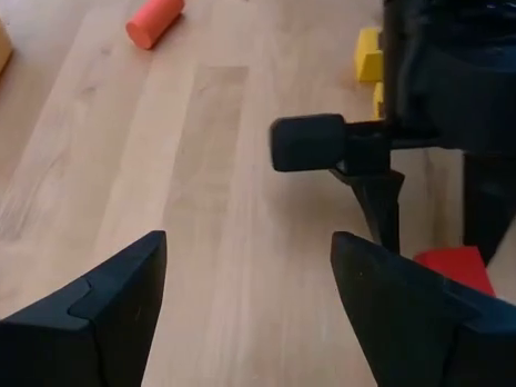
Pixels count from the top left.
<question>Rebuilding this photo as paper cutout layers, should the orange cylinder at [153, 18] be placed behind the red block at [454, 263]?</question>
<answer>Yes</answer>
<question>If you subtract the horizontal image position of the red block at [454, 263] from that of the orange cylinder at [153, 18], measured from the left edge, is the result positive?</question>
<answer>No</answer>
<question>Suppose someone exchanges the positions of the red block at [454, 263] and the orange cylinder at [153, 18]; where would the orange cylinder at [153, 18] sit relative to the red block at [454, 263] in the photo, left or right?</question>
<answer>Right</answer>
